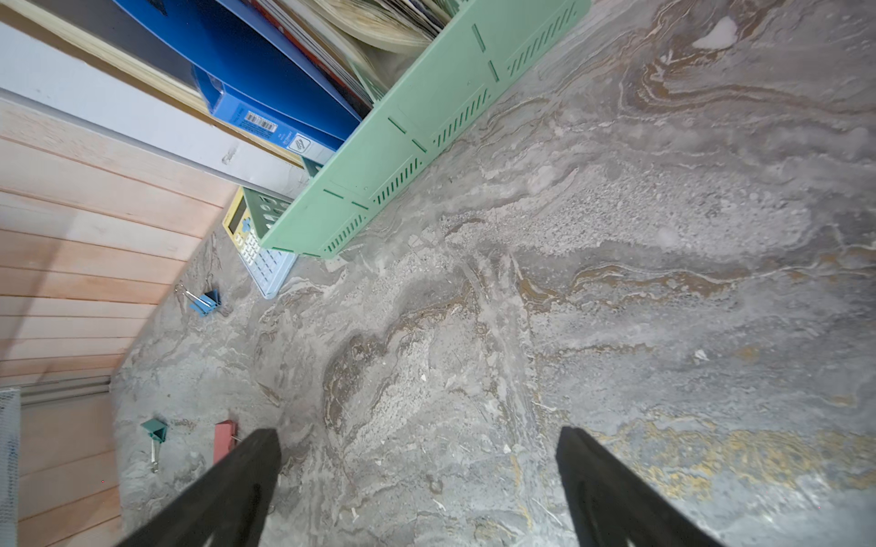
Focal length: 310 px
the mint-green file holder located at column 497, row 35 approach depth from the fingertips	0.204 m
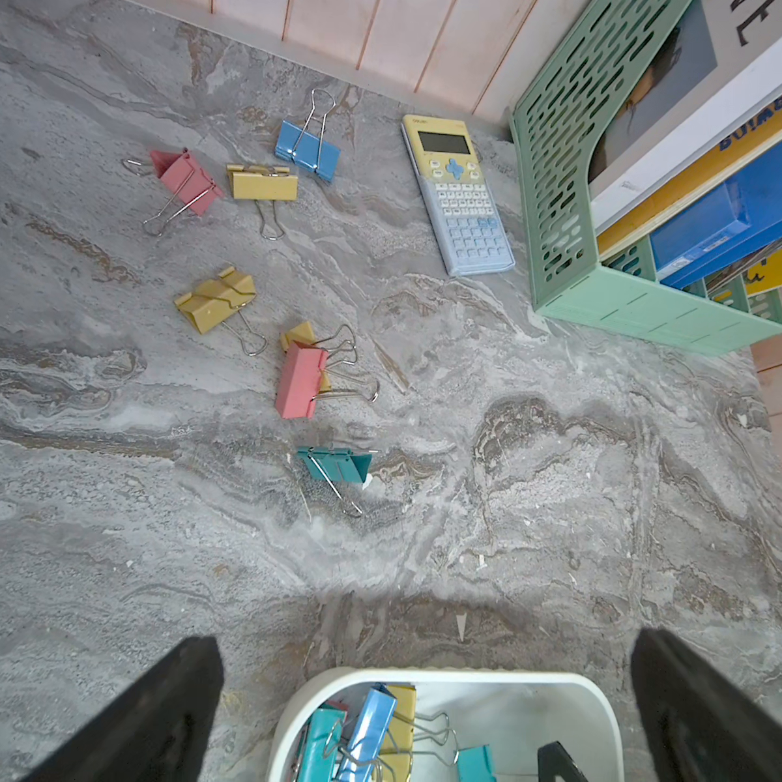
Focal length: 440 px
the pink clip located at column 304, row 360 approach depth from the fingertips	0.226 m
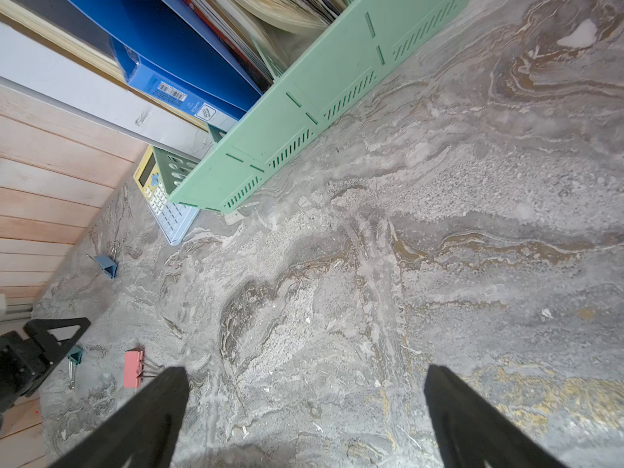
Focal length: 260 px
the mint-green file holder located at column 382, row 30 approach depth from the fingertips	0.196 m
